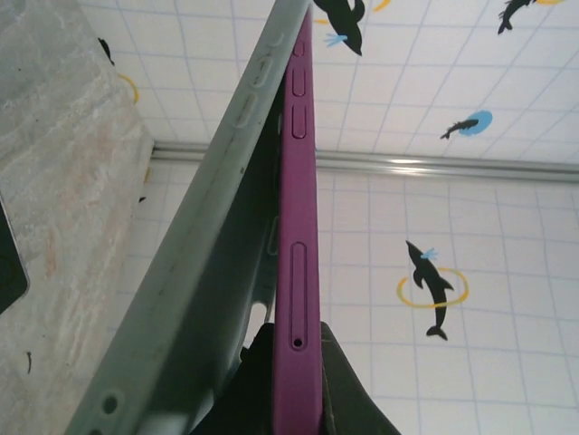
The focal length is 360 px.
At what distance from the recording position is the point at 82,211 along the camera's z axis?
0.476 metres

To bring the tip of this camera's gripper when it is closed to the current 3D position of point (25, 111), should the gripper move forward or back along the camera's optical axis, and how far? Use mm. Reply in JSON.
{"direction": "forward", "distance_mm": 270}

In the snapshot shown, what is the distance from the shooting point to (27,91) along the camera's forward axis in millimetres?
366

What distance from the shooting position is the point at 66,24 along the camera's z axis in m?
0.419

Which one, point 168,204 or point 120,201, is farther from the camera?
point 168,204

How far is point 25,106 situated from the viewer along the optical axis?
365 millimetres

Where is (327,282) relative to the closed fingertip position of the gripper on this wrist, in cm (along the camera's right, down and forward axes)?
(7.1, 8.5, 57.2)

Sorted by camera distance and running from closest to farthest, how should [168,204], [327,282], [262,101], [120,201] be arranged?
[262,101]
[120,201]
[327,282]
[168,204]

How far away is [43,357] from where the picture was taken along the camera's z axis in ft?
1.360

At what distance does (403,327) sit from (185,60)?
1.904ft

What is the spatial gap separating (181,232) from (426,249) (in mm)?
694

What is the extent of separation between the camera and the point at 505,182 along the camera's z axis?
29.43 inches

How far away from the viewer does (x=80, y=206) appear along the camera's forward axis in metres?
0.471

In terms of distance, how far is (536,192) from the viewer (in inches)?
29.33

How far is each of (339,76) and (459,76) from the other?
0.184 m

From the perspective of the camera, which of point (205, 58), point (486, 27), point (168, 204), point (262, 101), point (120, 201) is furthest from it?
point (168, 204)

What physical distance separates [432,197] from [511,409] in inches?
15.78

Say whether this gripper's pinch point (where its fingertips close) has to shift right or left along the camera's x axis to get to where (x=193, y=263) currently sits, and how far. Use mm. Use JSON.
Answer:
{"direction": "left", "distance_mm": 19}

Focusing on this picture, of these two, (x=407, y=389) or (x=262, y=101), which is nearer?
(x=262, y=101)

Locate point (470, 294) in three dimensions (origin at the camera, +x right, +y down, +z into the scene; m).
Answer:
(0.343, 0.142, 0.661)

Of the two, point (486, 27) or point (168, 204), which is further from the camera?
point (168, 204)

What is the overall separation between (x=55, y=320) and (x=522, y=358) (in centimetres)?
73.6

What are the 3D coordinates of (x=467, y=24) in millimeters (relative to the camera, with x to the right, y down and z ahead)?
(238, -258, 466)

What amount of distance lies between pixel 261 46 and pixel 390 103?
56.1 centimetres

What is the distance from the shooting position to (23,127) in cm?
36.4

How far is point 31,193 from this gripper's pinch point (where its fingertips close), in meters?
0.403

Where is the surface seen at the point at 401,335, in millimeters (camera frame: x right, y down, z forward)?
(202, 208, 632)
